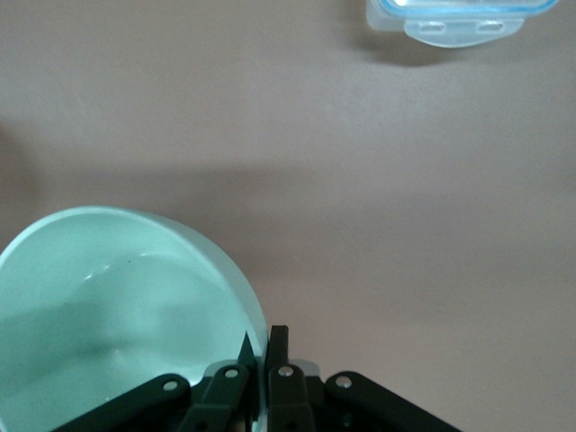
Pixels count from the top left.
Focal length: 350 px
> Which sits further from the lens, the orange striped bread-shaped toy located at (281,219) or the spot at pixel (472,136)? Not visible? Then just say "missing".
missing
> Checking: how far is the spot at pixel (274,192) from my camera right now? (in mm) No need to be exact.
339
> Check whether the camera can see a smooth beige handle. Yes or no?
No.
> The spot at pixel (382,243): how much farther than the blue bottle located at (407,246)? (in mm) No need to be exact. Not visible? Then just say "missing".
missing
